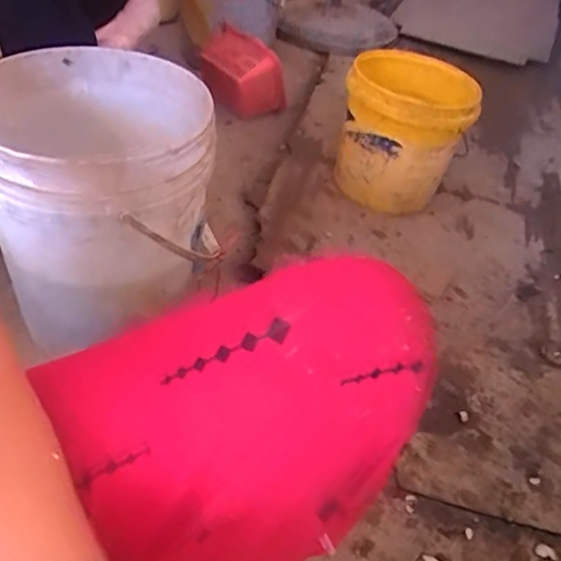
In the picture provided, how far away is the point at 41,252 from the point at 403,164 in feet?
2.595

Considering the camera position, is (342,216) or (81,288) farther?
(342,216)

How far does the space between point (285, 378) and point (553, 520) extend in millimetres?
620

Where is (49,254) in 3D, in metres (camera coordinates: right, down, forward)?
(-0.279, -0.031, 0.700)

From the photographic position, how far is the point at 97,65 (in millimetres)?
862

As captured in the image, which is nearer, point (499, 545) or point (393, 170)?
point (499, 545)

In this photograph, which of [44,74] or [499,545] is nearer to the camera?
[499,545]

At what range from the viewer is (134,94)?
2.780 ft

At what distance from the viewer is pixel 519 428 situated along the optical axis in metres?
0.864

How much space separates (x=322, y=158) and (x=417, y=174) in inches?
15.11

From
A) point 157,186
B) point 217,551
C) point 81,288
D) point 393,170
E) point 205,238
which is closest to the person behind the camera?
point 217,551

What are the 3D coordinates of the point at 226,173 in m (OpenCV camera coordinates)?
(-0.130, -0.257, 1.385)

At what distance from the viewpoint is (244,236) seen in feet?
3.909

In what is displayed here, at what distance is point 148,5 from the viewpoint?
4.499ft

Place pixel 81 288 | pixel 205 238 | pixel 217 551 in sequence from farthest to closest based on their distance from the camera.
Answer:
1. pixel 205 238
2. pixel 81 288
3. pixel 217 551

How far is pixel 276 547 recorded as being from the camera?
32.6cm

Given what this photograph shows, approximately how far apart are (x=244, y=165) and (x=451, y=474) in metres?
0.929

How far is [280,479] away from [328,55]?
7.054 feet

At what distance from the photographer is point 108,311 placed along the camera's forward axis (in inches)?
30.58

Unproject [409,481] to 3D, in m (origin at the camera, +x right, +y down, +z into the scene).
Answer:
(0.174, 0.271, 0.781)

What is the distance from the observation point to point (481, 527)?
74.7 cm

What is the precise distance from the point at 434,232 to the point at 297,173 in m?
0.407

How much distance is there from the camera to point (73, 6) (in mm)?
991
